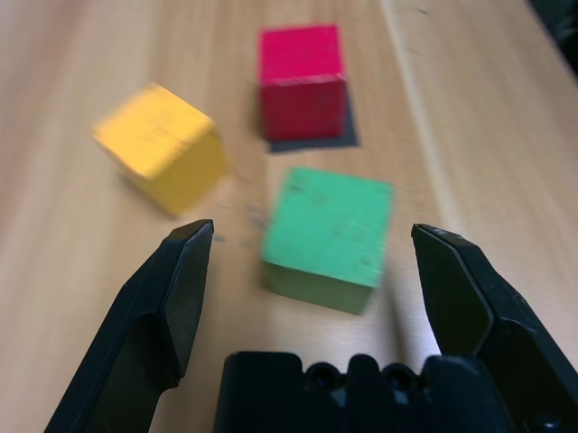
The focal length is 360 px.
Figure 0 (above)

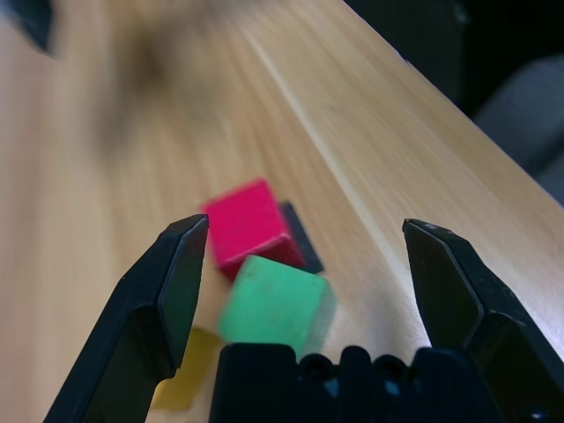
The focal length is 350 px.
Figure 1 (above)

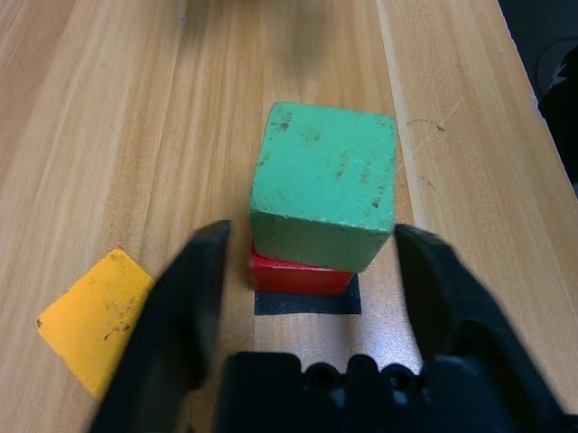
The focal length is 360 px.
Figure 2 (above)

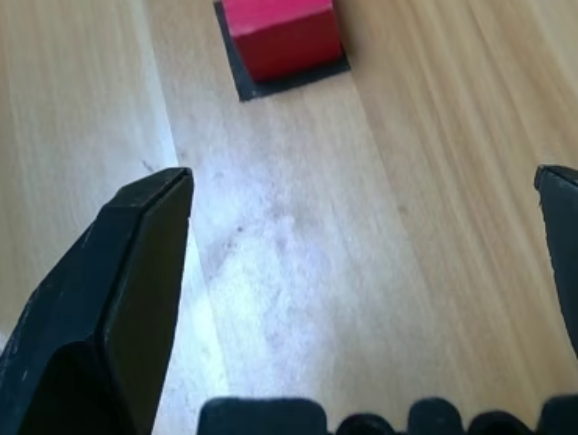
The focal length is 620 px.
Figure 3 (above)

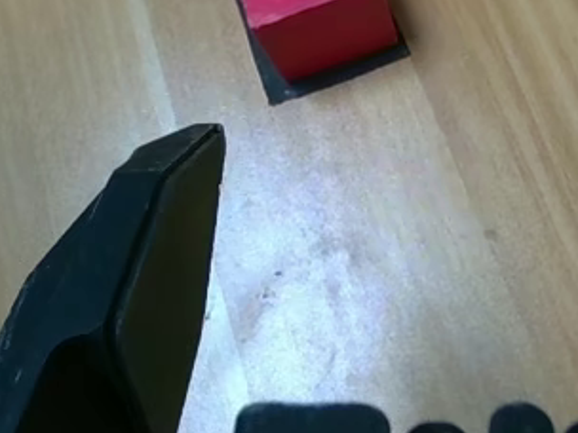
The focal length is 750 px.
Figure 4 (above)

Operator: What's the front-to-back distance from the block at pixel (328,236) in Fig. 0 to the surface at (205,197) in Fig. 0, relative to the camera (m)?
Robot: I'd say 0.058 m.
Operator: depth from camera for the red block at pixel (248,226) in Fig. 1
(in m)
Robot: Estimated at 0.170 m.
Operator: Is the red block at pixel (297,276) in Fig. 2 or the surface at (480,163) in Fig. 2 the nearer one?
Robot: The red block at pixel (297,276) in Fig. 2 is closer.
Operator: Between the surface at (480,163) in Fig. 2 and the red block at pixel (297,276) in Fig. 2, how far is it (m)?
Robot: Straight line: 0.134 m.
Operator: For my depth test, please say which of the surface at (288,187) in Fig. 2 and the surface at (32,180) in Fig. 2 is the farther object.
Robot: Probably the surface at (32,180) in Fig. 2.
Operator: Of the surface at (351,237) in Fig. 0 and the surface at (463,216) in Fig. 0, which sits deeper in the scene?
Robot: Probably the surface at (463,216) in Fig. 0.
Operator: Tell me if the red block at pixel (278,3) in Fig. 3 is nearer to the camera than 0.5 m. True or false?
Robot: True
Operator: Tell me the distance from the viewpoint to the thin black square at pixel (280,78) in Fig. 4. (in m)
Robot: That's 0.247 m.
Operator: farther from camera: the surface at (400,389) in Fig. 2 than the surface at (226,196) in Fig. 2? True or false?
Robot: False
